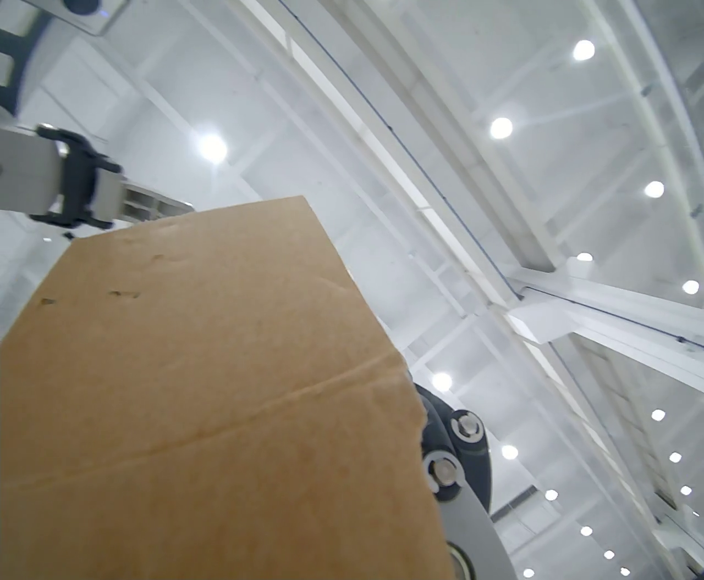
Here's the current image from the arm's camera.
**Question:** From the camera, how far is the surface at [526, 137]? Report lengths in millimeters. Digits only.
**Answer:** 3810

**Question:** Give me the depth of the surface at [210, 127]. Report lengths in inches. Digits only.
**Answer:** 193.3

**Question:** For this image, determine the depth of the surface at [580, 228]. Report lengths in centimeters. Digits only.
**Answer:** 416.0

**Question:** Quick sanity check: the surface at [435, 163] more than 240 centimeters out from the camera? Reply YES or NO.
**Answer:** YES.

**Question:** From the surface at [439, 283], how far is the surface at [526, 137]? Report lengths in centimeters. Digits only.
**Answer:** 275.3

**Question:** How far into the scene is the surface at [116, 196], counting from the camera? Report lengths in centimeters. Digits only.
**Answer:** 12.6

